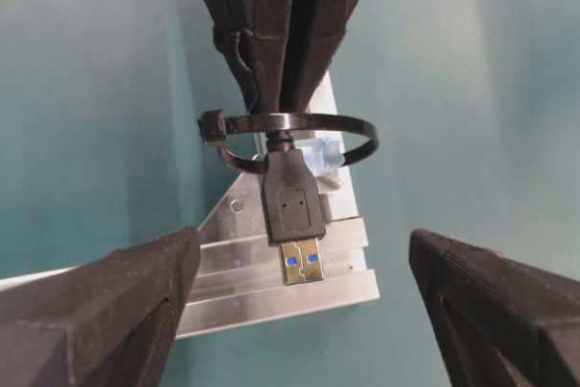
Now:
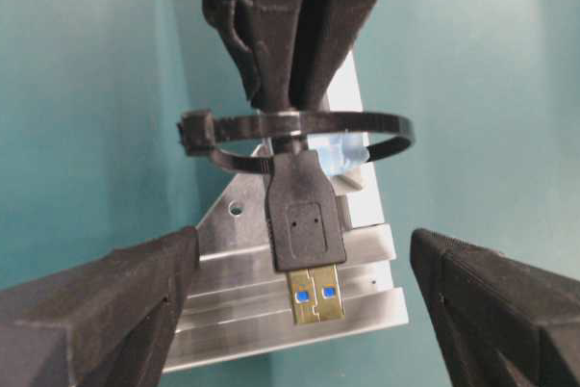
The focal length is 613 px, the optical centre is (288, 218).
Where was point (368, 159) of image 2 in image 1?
[344, 163]
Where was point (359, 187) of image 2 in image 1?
[337, 186]
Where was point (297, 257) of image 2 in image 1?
[287, 230]
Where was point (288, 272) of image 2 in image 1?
[279, 243]
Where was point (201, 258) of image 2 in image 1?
[207, 246]
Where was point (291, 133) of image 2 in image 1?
[282, 128]
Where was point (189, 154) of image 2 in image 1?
[205, 143]
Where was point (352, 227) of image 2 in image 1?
[332, 219]
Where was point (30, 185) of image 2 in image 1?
[62, 191]
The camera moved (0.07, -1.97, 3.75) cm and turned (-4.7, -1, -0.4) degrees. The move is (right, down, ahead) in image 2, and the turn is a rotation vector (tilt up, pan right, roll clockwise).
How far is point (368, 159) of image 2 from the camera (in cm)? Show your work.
Match in image 1: (344, 163)
Lens distortion: small
Without the rotation = (344, 163) rotated by (4.7, 1, 0.4) degrees = (356, 112)
Parallax in y = 112 - 159 = -47 px
Pixels from centre = 112 - 218 = -106 px
Depth = (focal length * move down - pixels from centre * move ahead) / parallax = (613 * (-1.97) - (-106) * 3.75) / (-47) = (-1207.61 - (-397.5)) / (-47) = -810.11 / (-47) = 17.2 cm
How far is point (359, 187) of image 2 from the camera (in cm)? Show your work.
Match in image 1: (337, 186)
Lens distortion: small
Without the rotation = (337, 186) rotated by (4.7, 1, 0.4) degrees = (349, 136)
Parallax in y = 136 - 187 = -51 px
Pixels from centre = 136 - 218 = -82 px
Depth = (focal length * move down - pixels from centre * move ahead) / parallax = (613 * (-1.97) - (-82) * 3.75) / (-51) = (-1207.61 - (-307.5)) / (-51) = -900.11 / (-51) = 17.6 cm
